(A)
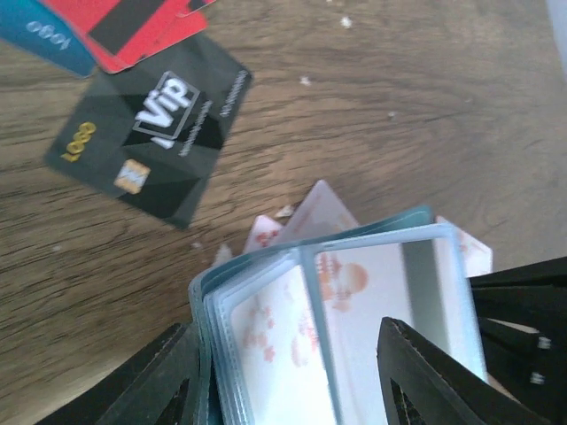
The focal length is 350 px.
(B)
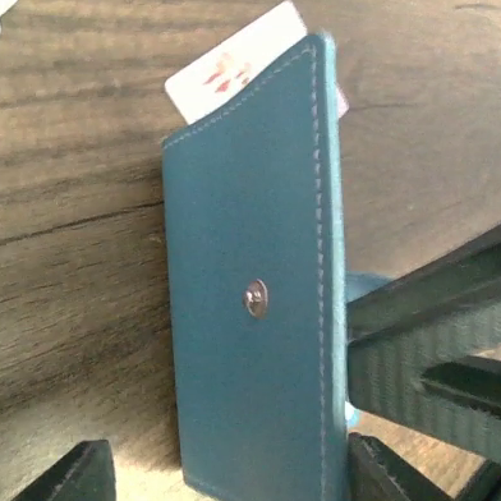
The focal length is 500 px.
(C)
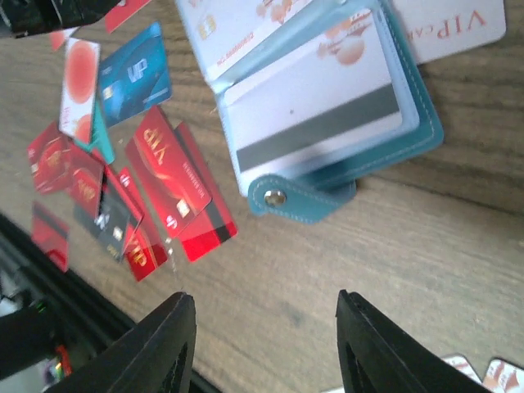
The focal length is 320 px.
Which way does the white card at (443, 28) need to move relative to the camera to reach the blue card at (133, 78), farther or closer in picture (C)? farther
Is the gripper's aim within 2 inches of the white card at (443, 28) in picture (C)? no
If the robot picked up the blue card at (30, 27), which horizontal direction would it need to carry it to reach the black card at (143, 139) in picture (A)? right
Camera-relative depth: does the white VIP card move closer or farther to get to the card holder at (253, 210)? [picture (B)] closer
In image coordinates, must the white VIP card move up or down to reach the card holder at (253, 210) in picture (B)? down
